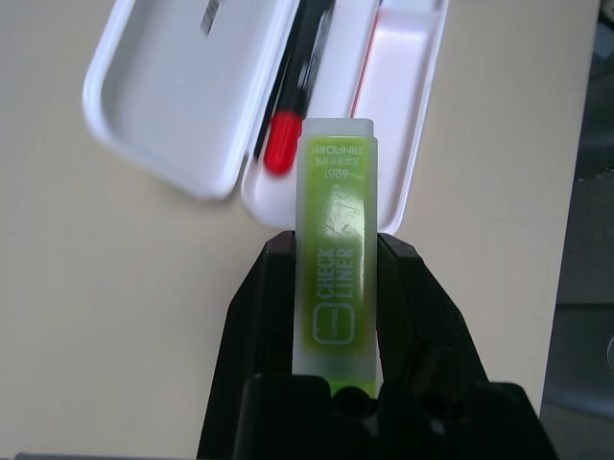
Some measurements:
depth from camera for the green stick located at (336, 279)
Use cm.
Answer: about 10.6 centimeters
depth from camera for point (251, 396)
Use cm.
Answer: about 6.0 centimeters
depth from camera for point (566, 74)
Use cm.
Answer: about 20.8 centimeters
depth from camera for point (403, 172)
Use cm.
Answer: about 20.8 centimeters
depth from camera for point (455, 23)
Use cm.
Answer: about 22.5 centimeters
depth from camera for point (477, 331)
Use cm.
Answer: about 18.4 centimeters
